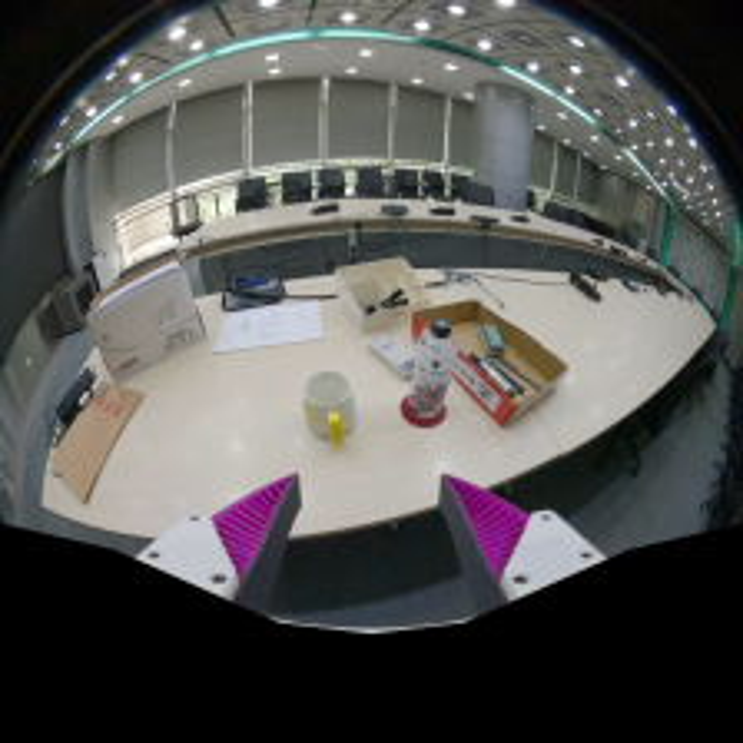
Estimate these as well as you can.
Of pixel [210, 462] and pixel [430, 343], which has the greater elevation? Pixel [430, 343]
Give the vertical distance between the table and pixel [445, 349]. 0.164 metres
